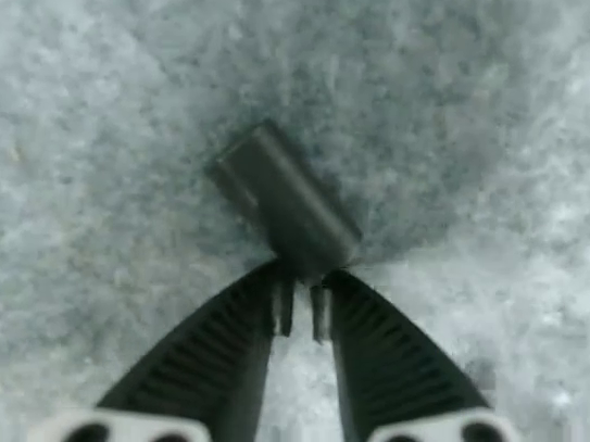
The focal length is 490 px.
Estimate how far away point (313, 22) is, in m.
0.104
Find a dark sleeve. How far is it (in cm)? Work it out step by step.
Location: (284, 199)
Opposite edges: (238, 143), (338, 266)
Span in pixels = √((338 - 238)² + (266 - 143)²) = 159 px
Real span ≈ 3.5 cm
Distance = focal length × real span / span in pixels = 490 × 3.5 / 159 = 10.8 cm
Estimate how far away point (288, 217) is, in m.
0.107
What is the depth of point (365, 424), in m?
0.081
